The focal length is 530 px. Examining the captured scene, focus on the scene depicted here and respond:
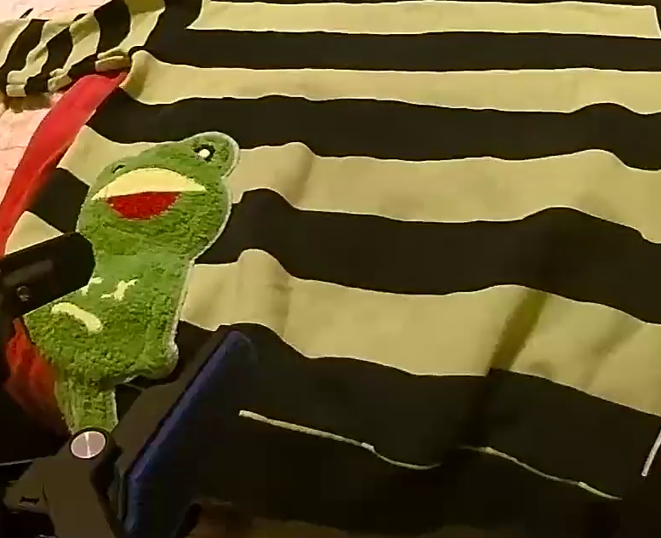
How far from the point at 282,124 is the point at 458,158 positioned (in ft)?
0.390

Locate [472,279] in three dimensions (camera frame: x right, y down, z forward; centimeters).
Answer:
(6.6, 0.6, 23.8)

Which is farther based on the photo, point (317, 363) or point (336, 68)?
point (336, 68)

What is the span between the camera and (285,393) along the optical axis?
0.773ft

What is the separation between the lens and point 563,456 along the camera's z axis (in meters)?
0.206

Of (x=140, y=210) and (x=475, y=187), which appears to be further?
(x=140, y=210)

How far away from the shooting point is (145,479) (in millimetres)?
80

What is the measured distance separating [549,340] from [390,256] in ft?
0.294

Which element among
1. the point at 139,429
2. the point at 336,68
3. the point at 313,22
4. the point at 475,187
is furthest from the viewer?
the point at 313,22

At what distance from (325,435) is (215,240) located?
134 millimetres

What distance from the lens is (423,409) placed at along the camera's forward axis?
0.715ft

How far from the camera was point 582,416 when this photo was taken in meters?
0.206

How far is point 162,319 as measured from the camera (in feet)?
0.862

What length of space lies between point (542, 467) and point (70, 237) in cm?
21.1

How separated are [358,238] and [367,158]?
54 millimetres

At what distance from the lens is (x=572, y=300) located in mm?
218

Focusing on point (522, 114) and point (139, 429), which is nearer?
point (139, 429)

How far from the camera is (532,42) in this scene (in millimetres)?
306

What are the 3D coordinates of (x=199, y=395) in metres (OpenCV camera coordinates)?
(-0.027, 0.026, 0.102)

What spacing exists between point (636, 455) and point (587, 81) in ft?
0.718

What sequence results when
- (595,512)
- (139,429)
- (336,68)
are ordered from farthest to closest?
(336,68)
(595,512)
(139,429)

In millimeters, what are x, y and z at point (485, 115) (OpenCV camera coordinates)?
(89, -90, 286)

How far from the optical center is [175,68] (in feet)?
1.267
